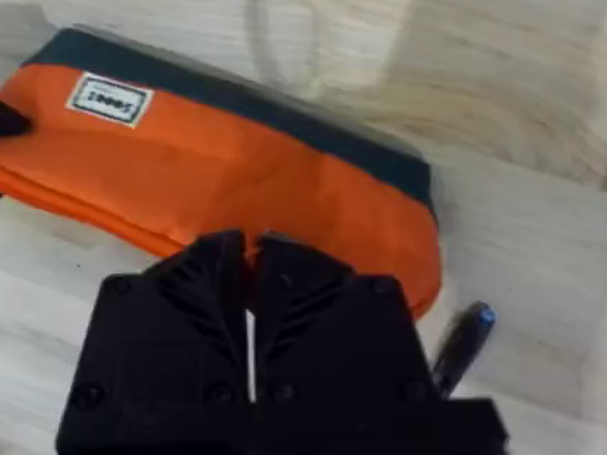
i need the depth for the surface at (440, 101)
Use m.
0.26 meters.
i need the depth for the surface at (129, 79)
Use m.
0.24 meters.
i need the depth for the surface at (337, 43)
Use m.
0.25 meters.
i need the depth for the surface at (294, 110)
Use m.
0.26 meters.
i need the depth for the surface at (533, 136)
Use m.
0.26 meters.
i need the depth for the surface at (85, 234)
Use m.
0.34 meters.
quick q: the surface at (237, 135) under 0.4 meters from the cam?
Yes.
